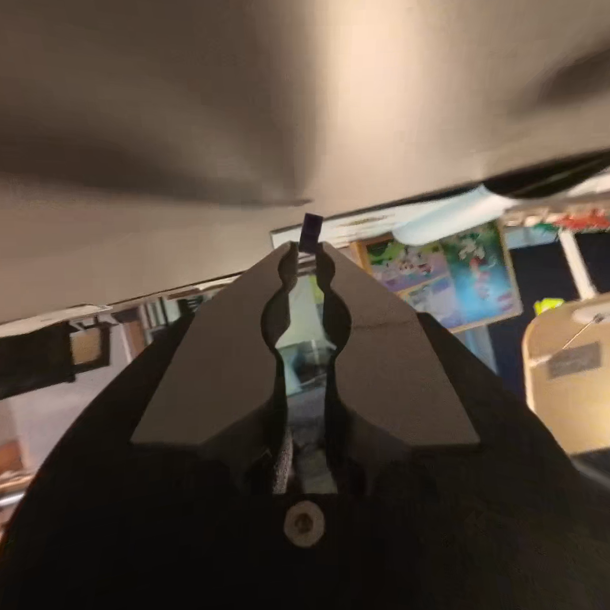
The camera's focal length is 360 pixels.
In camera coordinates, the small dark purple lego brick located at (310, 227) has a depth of 14 centimetres.
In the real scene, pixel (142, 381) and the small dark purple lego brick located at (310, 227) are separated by 8 centimetres, point to point.
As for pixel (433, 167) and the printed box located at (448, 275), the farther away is the printed box located at (448, 275).
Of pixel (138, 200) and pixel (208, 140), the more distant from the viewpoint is pixel (138, 200).
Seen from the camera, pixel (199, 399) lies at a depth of 7 centimetres.
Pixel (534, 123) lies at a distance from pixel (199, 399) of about 13 centimetres.
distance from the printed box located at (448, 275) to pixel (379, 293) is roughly 38 centimetres
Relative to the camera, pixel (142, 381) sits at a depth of 8 centimetres.
